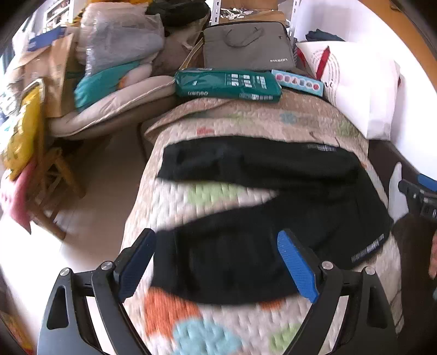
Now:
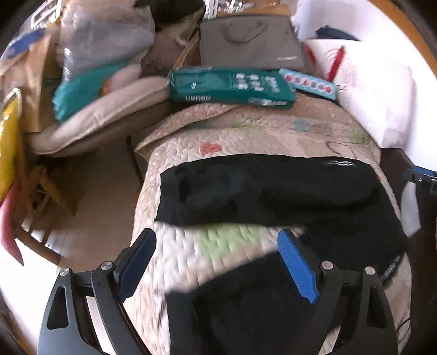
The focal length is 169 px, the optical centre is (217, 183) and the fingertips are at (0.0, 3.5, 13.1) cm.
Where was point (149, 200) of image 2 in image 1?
[153, 167]
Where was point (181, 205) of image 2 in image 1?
[177, 167]
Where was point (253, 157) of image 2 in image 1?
[238, 138]
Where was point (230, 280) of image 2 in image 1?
[209, 223]
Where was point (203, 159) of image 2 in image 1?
[198, 138]
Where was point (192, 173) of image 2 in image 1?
[188, 147]
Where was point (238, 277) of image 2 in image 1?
[215, 221]
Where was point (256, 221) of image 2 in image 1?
[236, 182]
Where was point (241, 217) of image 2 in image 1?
[224, 178]
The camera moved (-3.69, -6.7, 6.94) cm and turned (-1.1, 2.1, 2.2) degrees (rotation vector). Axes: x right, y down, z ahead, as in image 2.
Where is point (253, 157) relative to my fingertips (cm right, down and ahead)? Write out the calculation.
In image 1: (238, 138)
Lens distortion: small
With the camera's turn undone = (238, 138) rotated by (1.1, -2.1, -2.2) degrees = (230, 134)
Disparity in x = 230 - 253 = -23 px
Pixels from centre = 230 - 217 = 13 px
Depth = (focal length * move right - pixels from centre * move ahead) / disparity = (169 * (-3.69) - 13 * 6.94) / (-23) = (-623.61 - 90.22) / (-23) = -713.83 / (-23) = 31.0 cm
Right of the camera ≈ 6.8 cm
Down from the camera ≈ -4.9 cm
Offset = (right, down, depth) - fingertips = (6.8, -4.9, 31.0) - (0.0, 3.5, 13.1) = (6.8, -8.4, 17.9) cm
Between the fingers? no
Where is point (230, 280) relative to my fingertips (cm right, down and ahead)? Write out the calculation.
In image 1: (209, 223)
Lens distortion: too large to triangulate
Depth ≈ 18.4 cm
Right of the camera ≈ 1.7 cm
Down from the camera ≈ 12.0 cm
Offset = (right, down, depth) - fingertips = (1.7, 12.0, 18.4) - (0.0, 3.5, 13.1) = (1.7, 8.5, 5.3) cm
Between the fingers? no
